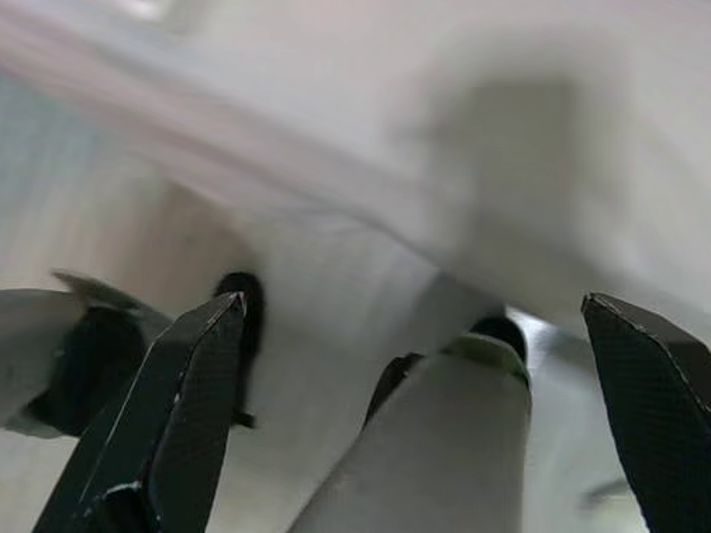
Question: The spot at pixel (92, 287) is how far from the camera?
A. 0.84 m
B. 0.40 m
Answer: B

Question: The spot at pixel (542, 234) is how far from the camera?
A. 0.19 m
B. 0.39 m
Answer: A

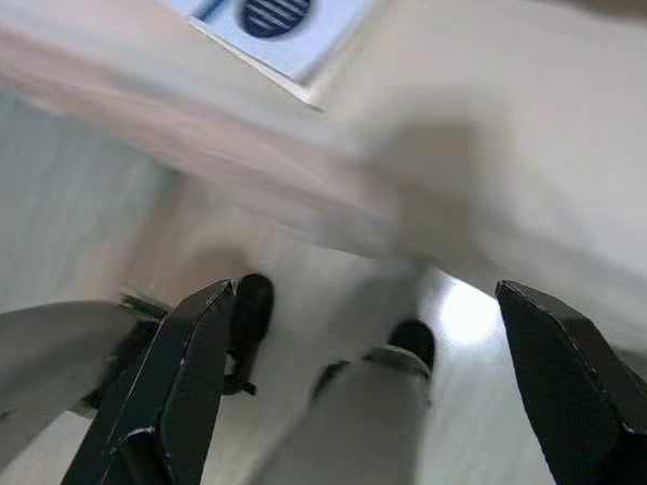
Question: The spot at pixel (439, 326) is how far from the camera?
A. 5.66 m
B. 2.68 m
C. 1.27 m
D. 0.60 m
Answer: D

Question: The spot at pixel (530, 154) is how far from the camera?
A. 0.19 m
B. 0.38 m
Answer: A

